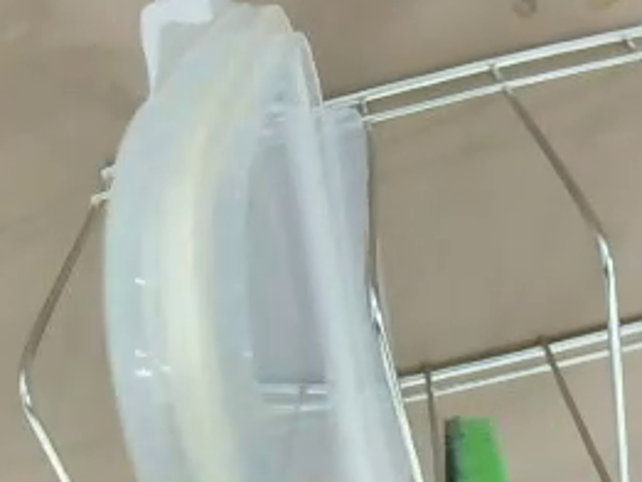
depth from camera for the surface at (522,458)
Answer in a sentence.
Relative to the camera, the surface at (522,458) sits at a depth of 287mm.
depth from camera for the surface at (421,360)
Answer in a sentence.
Relative to the camera, the surface at (421,360) sits at a depth of 271mm.
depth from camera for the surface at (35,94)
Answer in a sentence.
Relative to the camera, the surface at (35,94) sits at a depth of 239mm.
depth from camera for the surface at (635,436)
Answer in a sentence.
Relative to the camera, the surface at (635,436) sits at a depth of 282mm.
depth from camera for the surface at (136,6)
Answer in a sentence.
Relative to the camera, the surface at (136,6) sits at a depth of 230mm.
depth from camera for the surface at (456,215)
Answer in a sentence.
Relative to the camera, the surface at (456,215) sits at a depth of 253mm.
